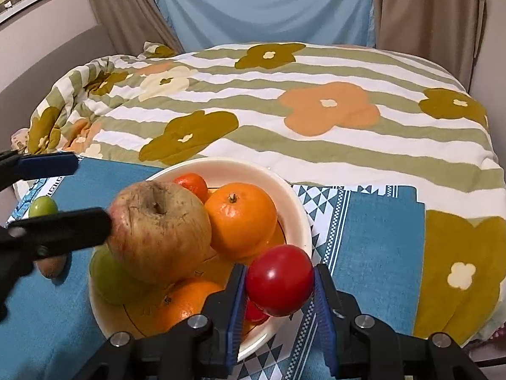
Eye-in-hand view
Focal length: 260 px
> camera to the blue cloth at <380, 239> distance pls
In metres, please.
The camera is 0.204 metres from the blue cloth at <380, 239>.
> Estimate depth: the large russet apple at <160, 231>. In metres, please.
About 0.134 metres from the camera.
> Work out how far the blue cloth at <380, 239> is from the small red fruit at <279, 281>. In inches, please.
~5.3 inches
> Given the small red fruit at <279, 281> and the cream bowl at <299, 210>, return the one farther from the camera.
The cream bowl is further away.
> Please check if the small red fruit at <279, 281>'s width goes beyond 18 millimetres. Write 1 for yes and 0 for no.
1
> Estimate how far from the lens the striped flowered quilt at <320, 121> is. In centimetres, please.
It's about 63.3 centimetres away.
